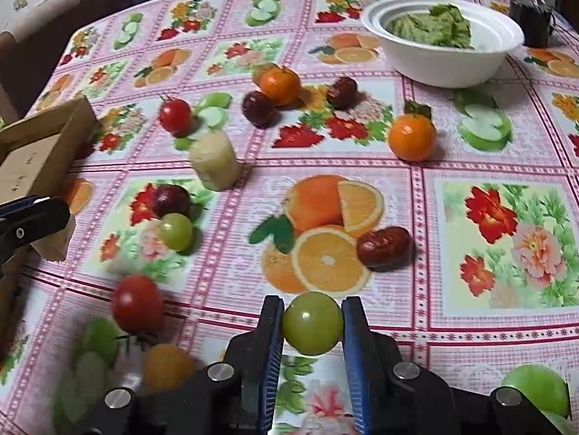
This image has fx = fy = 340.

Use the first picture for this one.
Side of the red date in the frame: right.
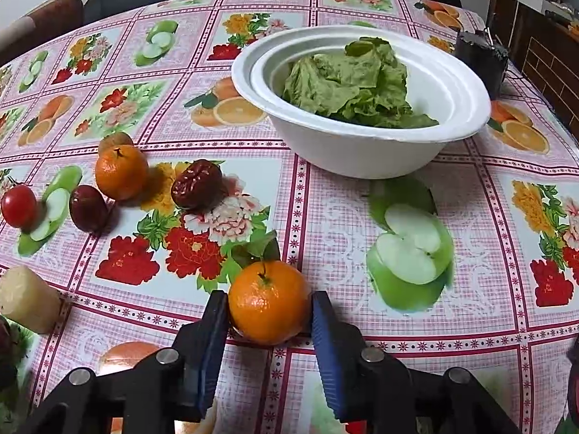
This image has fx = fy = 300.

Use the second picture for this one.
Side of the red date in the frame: left.
